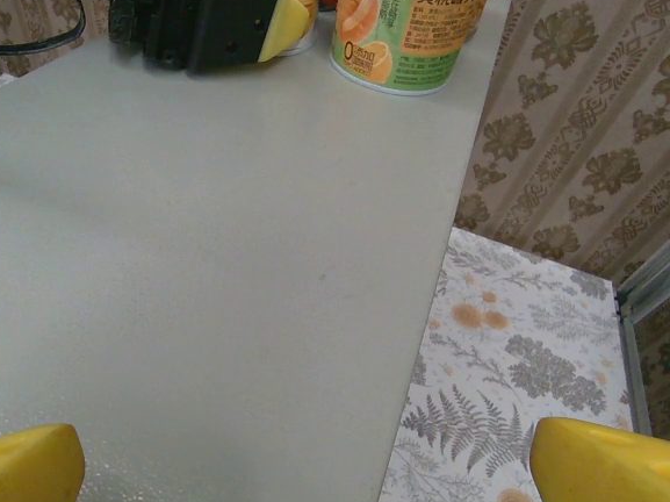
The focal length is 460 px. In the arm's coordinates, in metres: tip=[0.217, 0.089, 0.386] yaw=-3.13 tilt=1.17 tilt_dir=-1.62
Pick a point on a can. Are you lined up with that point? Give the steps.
Can: at (397, 41)
Where the gripper would land, going straight down: (294, 479)
Error right in the image ≈ 0.050 m
Error up in the image ≈ 0.202 m
Image right, in the arm's axes = (cos(yaw), sin(yaw)) = (cos(-3.13), sin(-3.13)) = (-1.000, -0.012)
Image up, in the arm's axes = (-sin(yaw), cos(yaw)) = (0.012, -1.000)
Move = error right · image right + error up · image up = 0.050 · (-1.000, -0.012) + 0.202 · (0.012, -1.000) = (-0.048, -0.203) m
Target = tip + move = (0.217, 0.089) + (-0.048, -0.203) = (0.169, -0.114) m
Length of the move = √((-0.048)² + (-0.203)²) = 0.209 m
Lined up (within 0.02 m)? 0.209 ≥ 0.02, so no
